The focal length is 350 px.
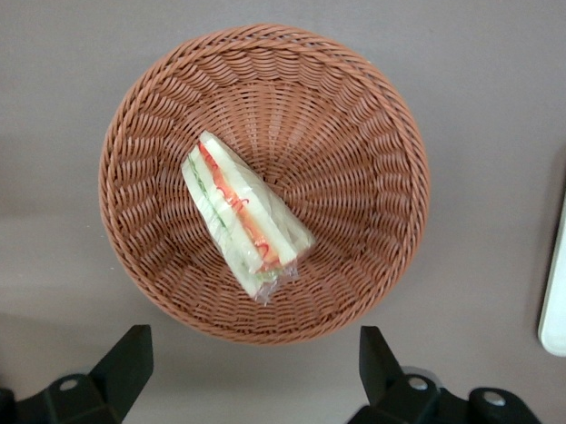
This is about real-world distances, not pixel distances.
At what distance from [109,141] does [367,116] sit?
0.222 m

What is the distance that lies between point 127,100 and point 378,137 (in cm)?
21.6

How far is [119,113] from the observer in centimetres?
28.7

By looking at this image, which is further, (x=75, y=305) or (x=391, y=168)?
(x=75, y=305)

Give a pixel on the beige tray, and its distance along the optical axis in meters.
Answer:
(557, 268), 0.387 meters

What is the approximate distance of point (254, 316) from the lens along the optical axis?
36.8cm

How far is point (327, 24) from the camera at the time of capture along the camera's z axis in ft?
1.047

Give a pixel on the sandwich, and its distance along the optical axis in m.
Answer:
(242, 213), 0.271 m

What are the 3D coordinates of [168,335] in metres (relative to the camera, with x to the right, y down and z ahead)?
(-0.136, 0.147, 0.416)

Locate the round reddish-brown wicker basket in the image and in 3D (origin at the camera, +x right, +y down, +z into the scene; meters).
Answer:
[355,167], at (0.071, -0.043, 0.344)

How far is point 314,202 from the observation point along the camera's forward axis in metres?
0.353

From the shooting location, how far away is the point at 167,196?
1.153 feet

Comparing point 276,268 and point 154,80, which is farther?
point 154,80

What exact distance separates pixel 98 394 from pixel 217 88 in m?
0.277

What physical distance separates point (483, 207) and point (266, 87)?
258 millimetres

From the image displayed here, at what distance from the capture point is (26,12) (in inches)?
12.37

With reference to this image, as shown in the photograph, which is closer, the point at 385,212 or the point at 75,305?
the point at 385,212

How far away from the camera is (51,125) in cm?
34.3

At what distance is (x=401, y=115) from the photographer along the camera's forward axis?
0.940 feet

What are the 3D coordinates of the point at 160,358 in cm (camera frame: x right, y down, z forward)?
(-14.9, 17.8, 42.5)
